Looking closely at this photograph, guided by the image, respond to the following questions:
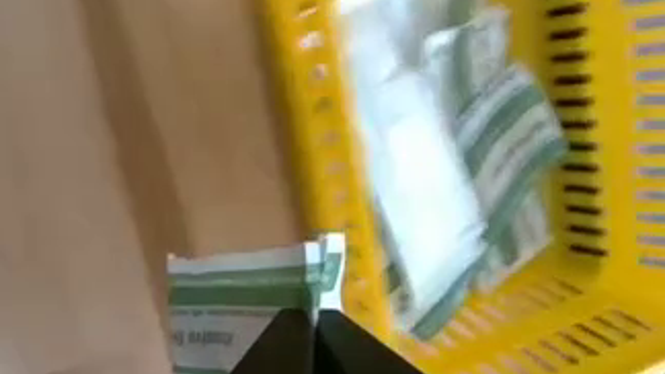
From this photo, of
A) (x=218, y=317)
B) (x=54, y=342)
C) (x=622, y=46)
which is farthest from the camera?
(x=622, y=46)

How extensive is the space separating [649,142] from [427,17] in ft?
0.240

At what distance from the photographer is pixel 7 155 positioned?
15.7 centimetres

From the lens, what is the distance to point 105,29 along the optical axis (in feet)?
0.541

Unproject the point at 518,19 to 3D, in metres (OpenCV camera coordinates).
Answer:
(0.056, -0.051, 0.215)

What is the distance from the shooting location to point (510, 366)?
18.8cm

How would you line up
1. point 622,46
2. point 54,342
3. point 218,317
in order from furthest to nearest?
1. point 622,46
2. point 54,342
3. point 218,317

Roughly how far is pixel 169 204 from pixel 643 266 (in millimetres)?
144

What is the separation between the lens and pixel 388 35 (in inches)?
7.33

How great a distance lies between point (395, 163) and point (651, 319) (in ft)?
0.293

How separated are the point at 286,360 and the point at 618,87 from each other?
0.158m

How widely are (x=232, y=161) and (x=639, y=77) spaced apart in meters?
0.117

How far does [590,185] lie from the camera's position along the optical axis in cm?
22.1

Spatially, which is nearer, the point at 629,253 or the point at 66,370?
the point at 66,370

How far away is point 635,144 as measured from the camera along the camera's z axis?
8.10 inches

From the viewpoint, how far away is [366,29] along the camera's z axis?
0.183 meters

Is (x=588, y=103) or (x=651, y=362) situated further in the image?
(x=588, y=103)

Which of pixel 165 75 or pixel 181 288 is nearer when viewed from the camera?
pixel 181 288

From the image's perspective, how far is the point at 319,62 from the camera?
15.0 centimetres

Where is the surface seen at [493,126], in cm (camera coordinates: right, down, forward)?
(4.8, -1.8, 20.9)

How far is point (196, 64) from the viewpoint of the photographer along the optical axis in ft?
0.581

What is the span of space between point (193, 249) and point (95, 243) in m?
0.027

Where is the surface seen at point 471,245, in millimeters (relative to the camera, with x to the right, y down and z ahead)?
(41, 18, 208)
